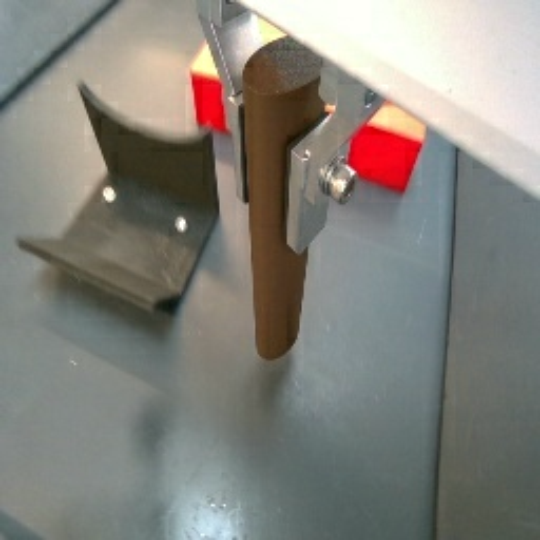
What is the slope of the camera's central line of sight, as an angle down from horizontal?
About 56°.
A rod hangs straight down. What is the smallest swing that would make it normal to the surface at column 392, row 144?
About 89°.
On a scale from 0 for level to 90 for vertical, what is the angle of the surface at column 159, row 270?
About 1°.
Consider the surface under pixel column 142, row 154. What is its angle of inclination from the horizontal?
About 86°.
